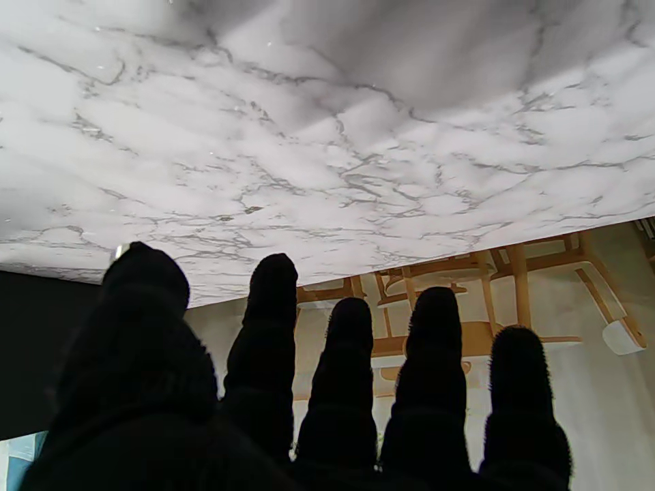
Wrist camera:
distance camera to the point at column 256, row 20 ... 11.2 cm.
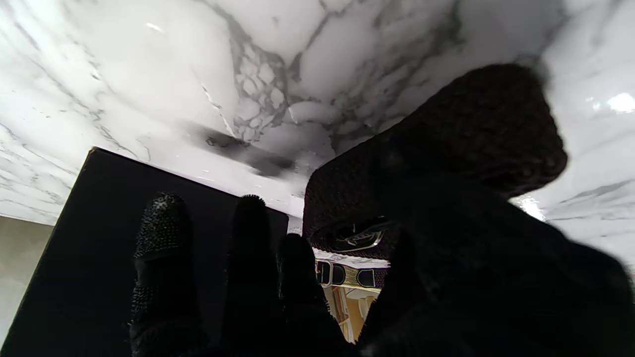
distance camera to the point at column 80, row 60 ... 9.5 cm.
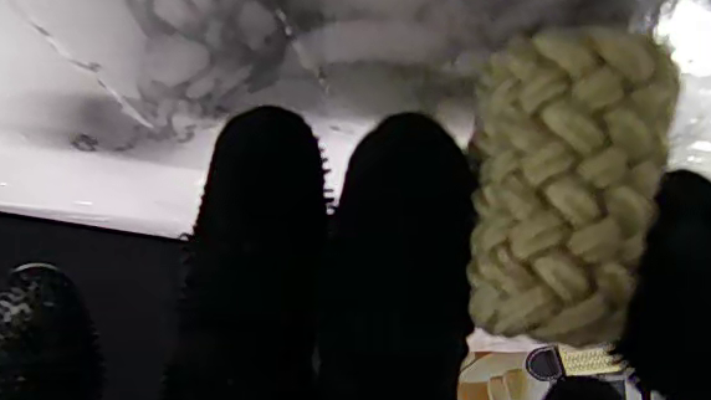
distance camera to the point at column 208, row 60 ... 10.0 cm.
